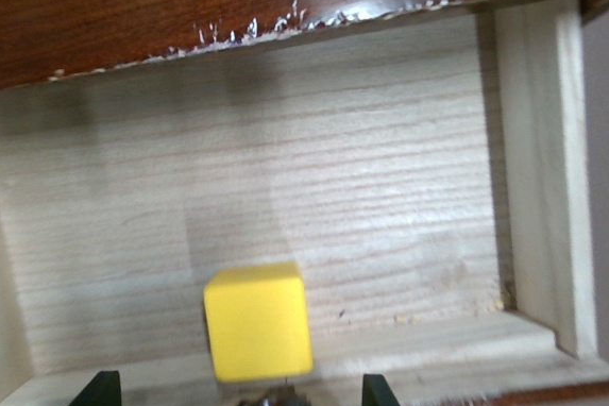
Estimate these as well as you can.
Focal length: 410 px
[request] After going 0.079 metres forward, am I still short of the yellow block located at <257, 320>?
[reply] No
